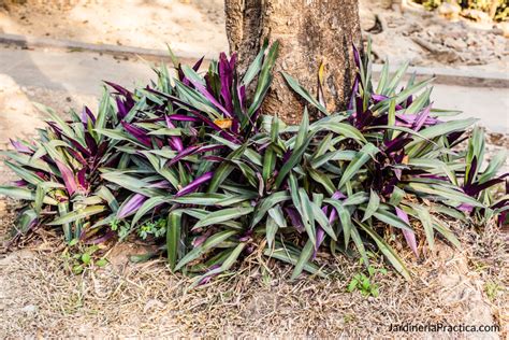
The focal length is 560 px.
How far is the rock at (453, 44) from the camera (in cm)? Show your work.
Opposite edges: (444, 39), (466, 47)
Real size ~ 29.3 cm
Apparent size = sqrt((466 - 444)**2 + (47 - 39)**2) = 23 px
Depth = focal length * real size / apparent size = 560 * 29.3 / 23 = 713.4 cm
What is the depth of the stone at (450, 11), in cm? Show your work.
Opposite edges: (437, 10), (461, 10)
Real size ~ 34.1 cm
Apparent size = 461 - 437 = 24 px
Depth = focal length * real size / apparent size = 560 * 34.1 / 24 = 795.7 cm
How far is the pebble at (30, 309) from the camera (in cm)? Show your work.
Opposite edges: (22, 310), (37, 306)
Real size ~ 7.4 cm
Apparent size = sqrt((37 - 22)**2 + (310 - 306)**2) = 16 px
Depth = focal length * real size / apparent size = 560 * 7.4 / 16 = 259.0 cm
